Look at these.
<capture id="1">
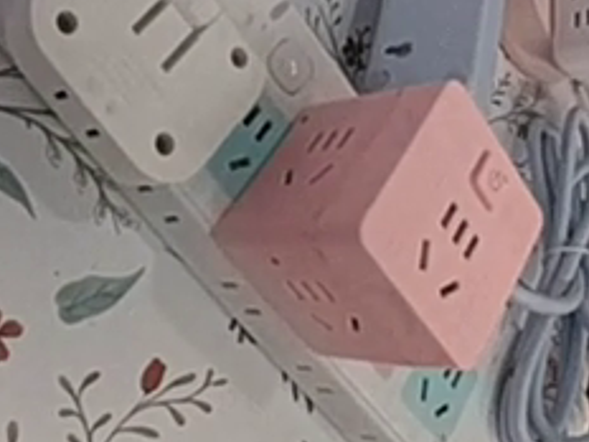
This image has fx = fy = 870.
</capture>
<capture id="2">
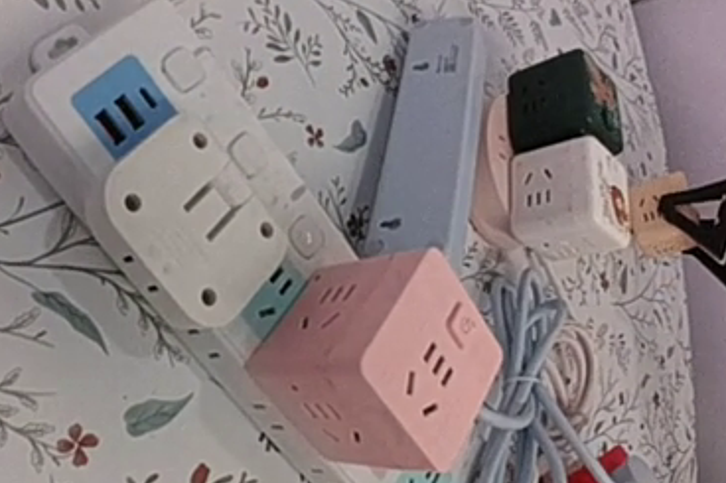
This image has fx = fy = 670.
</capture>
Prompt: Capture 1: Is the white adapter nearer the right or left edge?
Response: Left.

